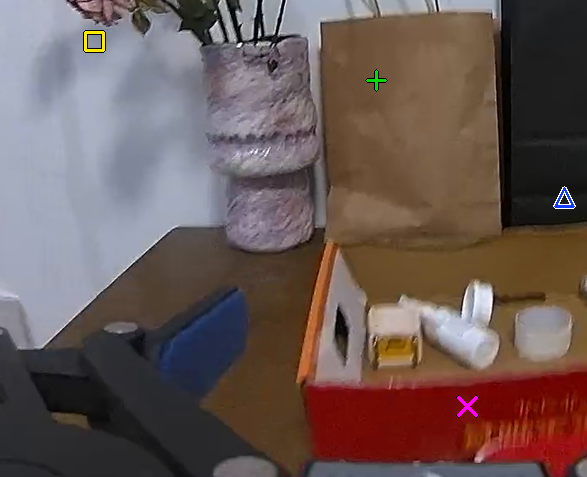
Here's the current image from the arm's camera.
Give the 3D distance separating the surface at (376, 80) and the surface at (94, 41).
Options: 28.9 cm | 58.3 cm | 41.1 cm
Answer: 41.1 cm
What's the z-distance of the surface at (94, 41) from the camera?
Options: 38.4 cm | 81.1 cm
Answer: 81.1 cm
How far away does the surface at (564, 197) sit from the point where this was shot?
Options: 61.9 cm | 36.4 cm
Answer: 61.9 cm
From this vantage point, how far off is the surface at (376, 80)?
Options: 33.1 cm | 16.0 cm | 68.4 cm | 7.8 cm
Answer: 68.4 cm
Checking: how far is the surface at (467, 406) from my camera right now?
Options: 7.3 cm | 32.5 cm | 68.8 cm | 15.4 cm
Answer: 32.5 cm
